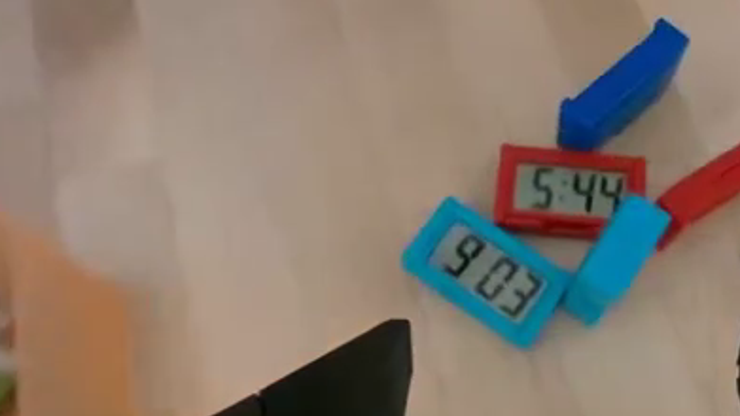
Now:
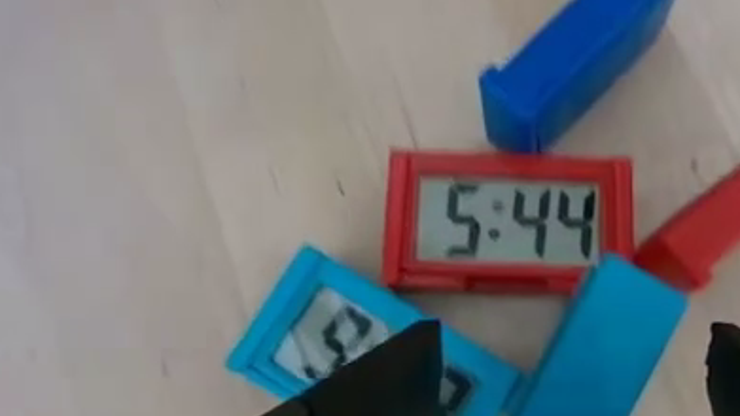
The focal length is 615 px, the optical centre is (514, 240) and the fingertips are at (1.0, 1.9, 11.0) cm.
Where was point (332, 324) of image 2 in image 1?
[461, 243]
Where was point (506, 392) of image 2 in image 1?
[563, 287]
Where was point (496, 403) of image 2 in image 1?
[557, 292]
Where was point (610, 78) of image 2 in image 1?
[638, 110]
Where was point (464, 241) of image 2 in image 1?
[543, 200]
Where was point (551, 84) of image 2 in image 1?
[602, 110]
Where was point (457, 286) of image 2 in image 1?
[538, 225]
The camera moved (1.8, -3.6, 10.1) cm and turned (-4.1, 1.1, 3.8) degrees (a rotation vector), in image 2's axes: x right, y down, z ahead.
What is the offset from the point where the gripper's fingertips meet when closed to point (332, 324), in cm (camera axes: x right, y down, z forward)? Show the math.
In image 1: (461, 243)
Lens distortion: small
With the camera's turn undone = (461, 243) rotated by (4.1, -1.1, -3.8) degrees = (448, 203)
Parallax in y = 203 - 324 = -121 px
Pixels from centre = 203 - 240 = -37 px
Depth = (focal length * move down - pixels from centre * move ahead) / parallax = (615 * (-3.6) - (-37) * 10.1) / (-121) = (-2214 - (-373.7)) / (-121) = -1840.3 / (-121) = 15.2 cm
Right of the camera = (x - centre x) * depth / focal length = (332 - 514) * 15.2 / 615 = -4.5 cm
Down from the camera = (y - centre y) * depth / focal length = (324 - 240) * 15.2 / 615 = 2.1 cm
Offset = (right, down, depth) - fingertips = (-4.5, 2.1, 15.2) - (1.0, 1.9, 11.0) = (-5.5, 0.2, 4.2) cm
Between the fingers? no
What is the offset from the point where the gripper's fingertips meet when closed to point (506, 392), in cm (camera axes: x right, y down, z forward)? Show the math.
In image 1: (563, 287)
Lens distortion: small
With the camera's turn undone = (563, 287) rotated by (4.1, -1.1, -3.8) degrees = (553, 240)
Parallax in y = 240 - 392 = -152 px
Pixels from centre = 240 - 240 = 0 px
Depth = (focal length * move down - pixels from centre * move ahead) / parallax = (615 * (-3.6) - 0 * 10.1) / (-152) = (-2214 - 0) / (-152) = -2214 / (-152) = 14.6 cm
Right of the camera = (x - centre x) * depth / focal length = (506 - 514) * 14.6 / 615 = -0.2 cm
Down from the camera = (y - centre y) * depth / focal length = (392 - 240) * 14.6 / 615 = 3.6 cm
Offset = (right, down, depth) - fingertips = (-0.2, 3.6, 14.6) - (1.0, 1.9, 11.0) = (-1.2, 1.7, 3.6) cm
Between the fingers? no
